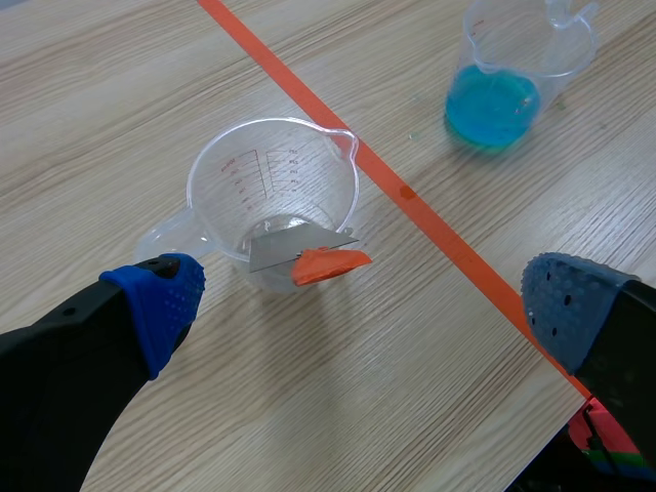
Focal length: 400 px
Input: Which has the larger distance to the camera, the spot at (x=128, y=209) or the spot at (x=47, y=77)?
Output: the spot at (x=47, y=77)
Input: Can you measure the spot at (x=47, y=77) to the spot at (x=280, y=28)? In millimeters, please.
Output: 222 mm
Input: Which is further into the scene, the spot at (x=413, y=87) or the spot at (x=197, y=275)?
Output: the spot at (x=413, y=87)
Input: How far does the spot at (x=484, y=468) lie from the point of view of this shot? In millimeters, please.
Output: 239 mm
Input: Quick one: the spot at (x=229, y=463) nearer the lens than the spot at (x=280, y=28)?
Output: yes
